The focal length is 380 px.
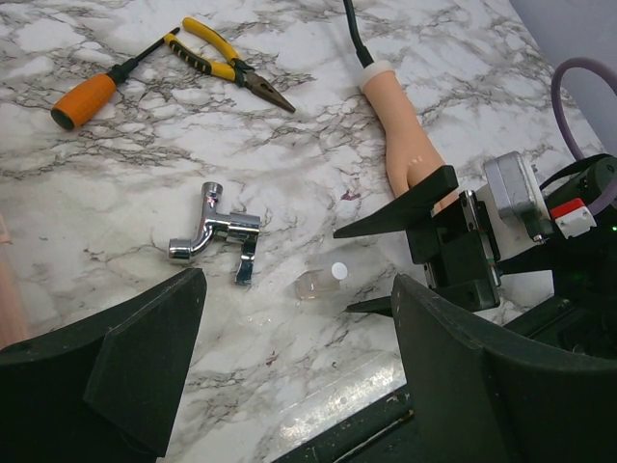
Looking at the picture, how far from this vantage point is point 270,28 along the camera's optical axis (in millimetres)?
495

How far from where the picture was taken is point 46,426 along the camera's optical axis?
0.209ft

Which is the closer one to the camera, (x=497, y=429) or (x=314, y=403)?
(x=497, y=429)

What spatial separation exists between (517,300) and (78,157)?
0.520 m

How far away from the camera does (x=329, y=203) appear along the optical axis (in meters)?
0.427

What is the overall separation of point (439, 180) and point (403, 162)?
0.515ft

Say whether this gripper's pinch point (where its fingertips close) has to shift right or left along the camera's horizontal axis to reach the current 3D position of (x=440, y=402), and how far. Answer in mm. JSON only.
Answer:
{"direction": "right", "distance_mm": 38}

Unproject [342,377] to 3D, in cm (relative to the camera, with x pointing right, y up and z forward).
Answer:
(3.0, -13.5, 35.9)

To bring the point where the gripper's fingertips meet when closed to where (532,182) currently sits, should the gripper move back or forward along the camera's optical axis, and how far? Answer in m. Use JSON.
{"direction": "forward", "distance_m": 0.086}

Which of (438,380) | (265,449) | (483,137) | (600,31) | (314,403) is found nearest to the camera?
(438,380)

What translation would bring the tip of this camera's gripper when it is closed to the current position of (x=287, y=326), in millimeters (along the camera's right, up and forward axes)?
(-16, -67, 209)

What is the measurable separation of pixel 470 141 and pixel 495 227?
1.055 feet

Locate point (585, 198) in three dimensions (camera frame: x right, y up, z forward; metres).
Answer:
(0.200, 0.028, 0.272)

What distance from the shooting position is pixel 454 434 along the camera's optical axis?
8.3 cm

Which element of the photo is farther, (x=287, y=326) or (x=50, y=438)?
(x=287, y=326)

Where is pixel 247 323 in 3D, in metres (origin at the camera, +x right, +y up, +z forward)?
(-0.058, -0.080, 0.345)

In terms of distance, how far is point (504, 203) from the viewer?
24.0 cm

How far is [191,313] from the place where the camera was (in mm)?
134

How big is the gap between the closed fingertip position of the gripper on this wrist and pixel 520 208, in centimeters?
16.6

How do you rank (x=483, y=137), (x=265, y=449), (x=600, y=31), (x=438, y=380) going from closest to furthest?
(x=438, y=380) < (x=265, y=449) < (x=483, y=137) < (x=600, y=31)

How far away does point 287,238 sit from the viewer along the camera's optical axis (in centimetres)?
39.1

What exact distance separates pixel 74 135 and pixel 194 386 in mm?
254

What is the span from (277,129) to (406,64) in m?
0.269

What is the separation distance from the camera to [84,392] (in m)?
0.072

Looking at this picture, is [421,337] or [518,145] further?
[518,145]

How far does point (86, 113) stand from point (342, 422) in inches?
14.54

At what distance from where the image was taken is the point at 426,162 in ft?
1.496
